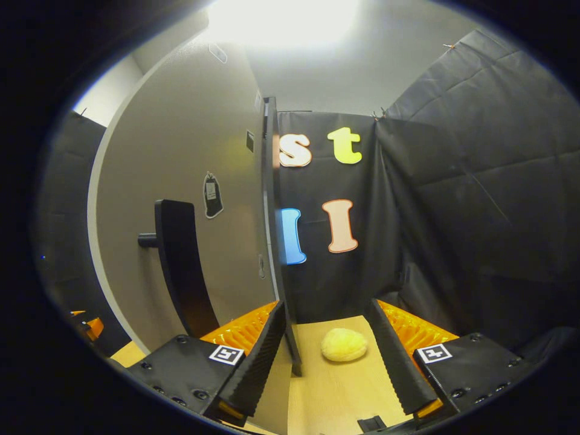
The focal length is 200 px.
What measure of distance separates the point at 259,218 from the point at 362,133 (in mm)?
977

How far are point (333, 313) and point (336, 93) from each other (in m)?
1.52

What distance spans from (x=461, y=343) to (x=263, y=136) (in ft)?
1.55

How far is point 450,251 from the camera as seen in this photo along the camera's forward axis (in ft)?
1.82

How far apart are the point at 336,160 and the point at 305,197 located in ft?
0.96

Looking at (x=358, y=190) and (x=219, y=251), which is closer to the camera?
(x=219, y=251)

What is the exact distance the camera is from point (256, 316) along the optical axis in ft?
0.40

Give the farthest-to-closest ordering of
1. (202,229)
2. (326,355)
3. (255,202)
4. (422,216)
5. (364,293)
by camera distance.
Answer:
(364,293)
(422,216)
(326,355)
(255,202)
(202,229)

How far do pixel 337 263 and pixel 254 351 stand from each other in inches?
36.79

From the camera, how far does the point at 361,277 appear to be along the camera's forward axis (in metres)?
0.95

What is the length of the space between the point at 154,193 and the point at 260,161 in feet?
0.95

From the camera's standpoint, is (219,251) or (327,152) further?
(327,152)

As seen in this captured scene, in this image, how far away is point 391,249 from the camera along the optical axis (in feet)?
3.04

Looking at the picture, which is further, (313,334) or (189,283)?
(313,334)

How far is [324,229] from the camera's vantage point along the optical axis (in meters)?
0.96

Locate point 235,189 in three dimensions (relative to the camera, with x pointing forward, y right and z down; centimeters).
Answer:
(27.8, -7.8, -4.7)

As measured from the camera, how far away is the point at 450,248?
557 mm

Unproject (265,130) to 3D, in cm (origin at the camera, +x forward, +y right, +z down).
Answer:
(41.0, -6.1, -22.4)

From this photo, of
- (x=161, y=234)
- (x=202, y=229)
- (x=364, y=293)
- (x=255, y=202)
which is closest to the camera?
(x=161, y=234)

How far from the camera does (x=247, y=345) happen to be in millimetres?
83

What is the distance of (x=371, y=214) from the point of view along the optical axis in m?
0.97

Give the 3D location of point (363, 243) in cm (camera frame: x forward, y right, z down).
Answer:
(97.0, 37.9, 15.0)

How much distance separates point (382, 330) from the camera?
0.10m
